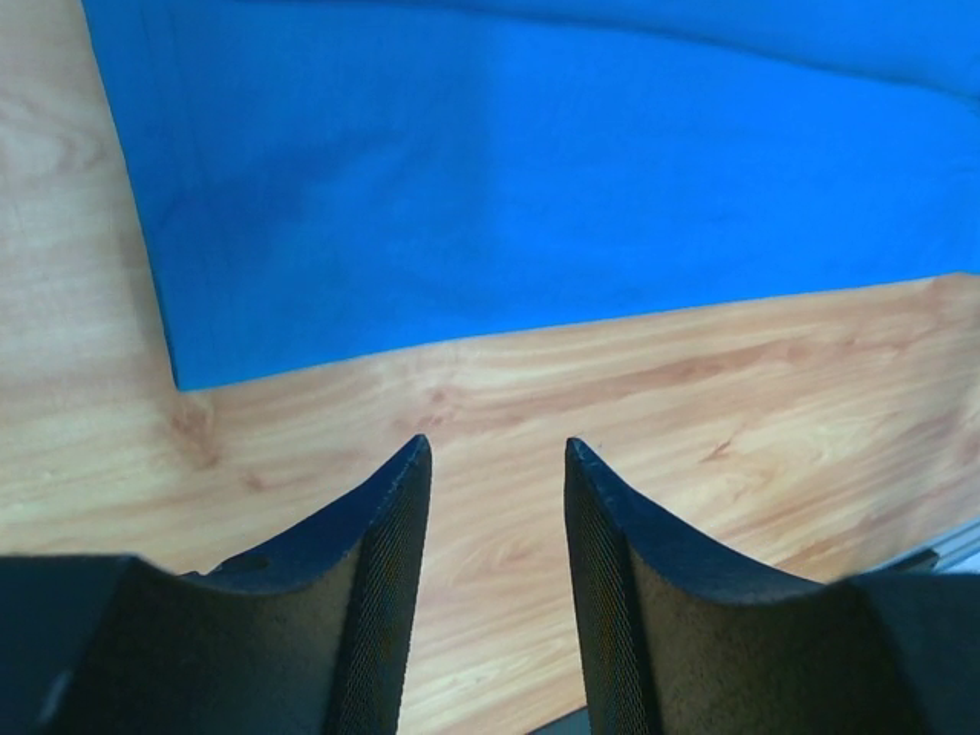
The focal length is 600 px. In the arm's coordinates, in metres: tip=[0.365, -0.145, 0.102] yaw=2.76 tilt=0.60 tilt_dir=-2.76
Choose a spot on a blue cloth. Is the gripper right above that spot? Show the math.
Blue cloth: pixel (365, 176)
Spot straight below the gripper: (393, 333)
Gap right in the picture ≈ -0.006 m
Gap up in the picture ≈ 0.055 m
Picture right, in the arm's axes = (cos(yaw), sin(yaw)) = (cos(2.76), sin(2.76)) = (-0.928, 0.372)
Picture up, in the arm's axes = (-sin(yaw), cos(yaw)) = (-0.372, -0.928)
Move = gap right * picture right + gap up * picture up = -0.006 * (-0.928, 0.372) + 0.055 * (-0.372, -0.928) = (-0.015, -0.053) m
Goal = tip + move = (0.365, -0.145) + (-0.015, -0.053) = (0.350, -0.198) m
Length of the move = sqrt((-0.015)^2 + (-0.053)^2) = 0.055 m
Lined up (within 0.02 m)? 0.055 >= 0.02, so no
